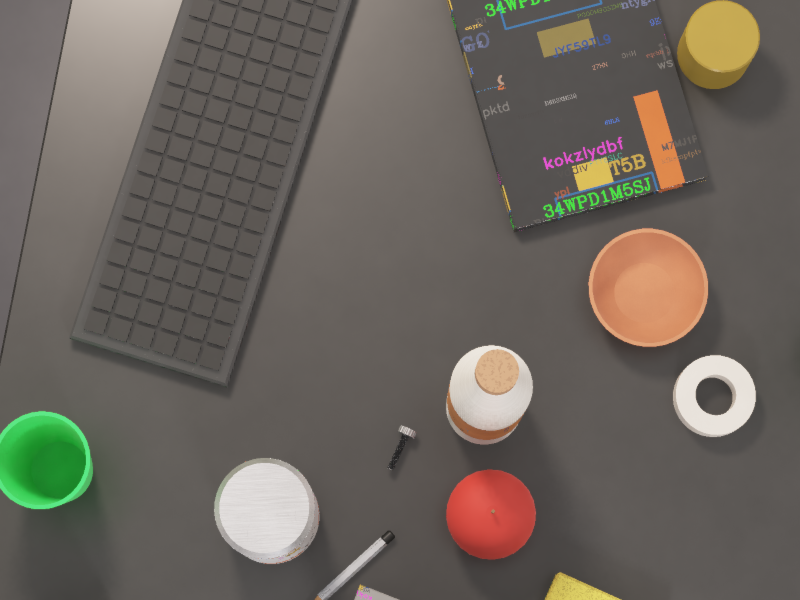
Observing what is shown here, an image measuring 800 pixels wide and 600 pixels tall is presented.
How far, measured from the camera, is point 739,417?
1.745 m

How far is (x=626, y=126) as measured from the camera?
178.3 cm

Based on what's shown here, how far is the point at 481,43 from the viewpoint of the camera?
1793 millimetres

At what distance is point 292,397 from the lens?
5.791ft

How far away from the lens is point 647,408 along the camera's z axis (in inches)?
69.47

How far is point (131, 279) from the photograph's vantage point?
1762mm

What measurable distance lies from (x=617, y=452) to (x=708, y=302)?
140mm

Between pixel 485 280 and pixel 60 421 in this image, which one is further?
pixel 485 280

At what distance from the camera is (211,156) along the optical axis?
177.7cm

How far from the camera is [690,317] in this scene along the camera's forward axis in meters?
1.753

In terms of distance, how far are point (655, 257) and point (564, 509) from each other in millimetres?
212

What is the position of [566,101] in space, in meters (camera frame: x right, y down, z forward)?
(0.133, -0.158, 1.786)

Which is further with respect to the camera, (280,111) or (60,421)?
(280,111)

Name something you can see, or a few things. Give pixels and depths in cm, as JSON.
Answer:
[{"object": "bowl", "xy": [648, 287], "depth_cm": 177.5}]

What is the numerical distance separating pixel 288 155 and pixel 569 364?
277mm

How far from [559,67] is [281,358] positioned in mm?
321

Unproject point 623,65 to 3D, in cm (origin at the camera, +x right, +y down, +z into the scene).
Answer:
(17.9, -18.7, 179.1)
